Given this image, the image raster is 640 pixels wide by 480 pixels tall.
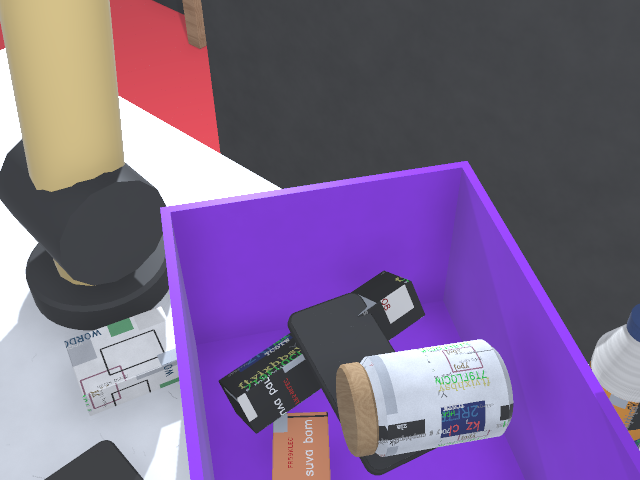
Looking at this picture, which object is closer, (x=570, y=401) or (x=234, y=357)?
(x=570, y=401)

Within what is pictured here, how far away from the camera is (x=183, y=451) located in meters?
0.65

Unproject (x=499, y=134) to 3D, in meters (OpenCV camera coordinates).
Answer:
(0.258, -0.152, 1.109)

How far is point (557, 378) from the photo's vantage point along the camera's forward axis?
0.53m

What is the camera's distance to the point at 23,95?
2.028 feet

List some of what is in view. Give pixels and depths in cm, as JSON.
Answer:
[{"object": "jar", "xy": [423, 398], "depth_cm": 52.2}]

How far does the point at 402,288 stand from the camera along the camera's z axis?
650 mm

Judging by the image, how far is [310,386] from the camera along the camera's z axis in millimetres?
625

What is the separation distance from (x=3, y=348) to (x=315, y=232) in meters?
0.32

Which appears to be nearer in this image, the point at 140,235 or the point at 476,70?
the point at 140,235

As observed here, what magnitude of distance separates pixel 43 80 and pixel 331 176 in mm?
863

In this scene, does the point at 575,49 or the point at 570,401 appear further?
the point at 575,49

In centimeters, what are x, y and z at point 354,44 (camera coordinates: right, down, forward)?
(5.4, -30.6, 120.9)

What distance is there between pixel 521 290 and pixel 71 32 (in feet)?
1.27

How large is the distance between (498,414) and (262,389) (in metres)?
0.18

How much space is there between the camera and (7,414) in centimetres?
67.9

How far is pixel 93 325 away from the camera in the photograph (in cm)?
73.8

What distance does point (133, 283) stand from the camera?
0.74 meters
